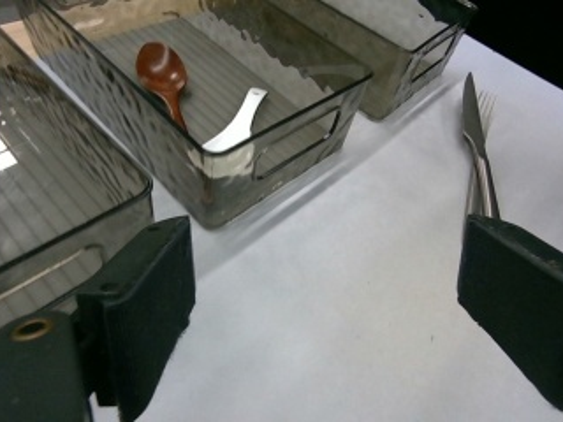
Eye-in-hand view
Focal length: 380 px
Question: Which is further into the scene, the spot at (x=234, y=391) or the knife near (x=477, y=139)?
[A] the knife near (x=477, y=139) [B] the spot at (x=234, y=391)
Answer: A

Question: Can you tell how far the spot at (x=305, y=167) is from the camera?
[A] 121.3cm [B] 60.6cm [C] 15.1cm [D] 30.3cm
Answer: D

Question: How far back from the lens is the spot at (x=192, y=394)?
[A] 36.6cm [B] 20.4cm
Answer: B

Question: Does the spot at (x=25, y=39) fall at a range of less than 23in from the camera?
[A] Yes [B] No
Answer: A

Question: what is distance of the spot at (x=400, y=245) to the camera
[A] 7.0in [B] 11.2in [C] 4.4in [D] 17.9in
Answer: B

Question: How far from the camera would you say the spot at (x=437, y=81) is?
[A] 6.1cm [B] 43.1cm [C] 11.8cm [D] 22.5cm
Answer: B

